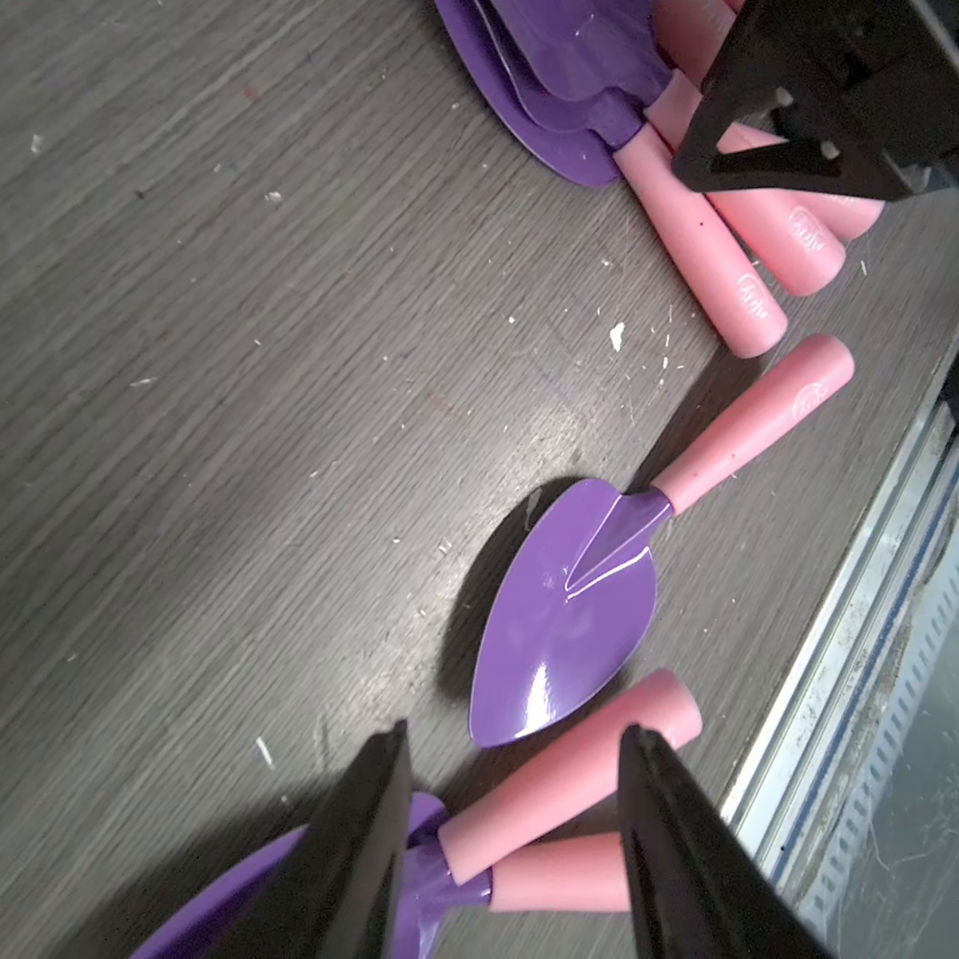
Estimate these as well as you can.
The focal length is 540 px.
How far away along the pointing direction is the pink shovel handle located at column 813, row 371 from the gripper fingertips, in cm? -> 15.5
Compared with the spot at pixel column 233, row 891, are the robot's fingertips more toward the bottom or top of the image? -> top
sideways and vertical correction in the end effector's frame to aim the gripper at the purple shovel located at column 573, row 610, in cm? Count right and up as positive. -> (+2.7, -5.5)
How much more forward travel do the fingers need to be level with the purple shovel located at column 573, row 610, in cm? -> 10.0
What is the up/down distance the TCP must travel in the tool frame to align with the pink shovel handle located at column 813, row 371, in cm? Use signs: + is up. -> +1.8
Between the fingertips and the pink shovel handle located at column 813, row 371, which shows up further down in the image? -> the fingertips
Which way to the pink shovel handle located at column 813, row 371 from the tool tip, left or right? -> right
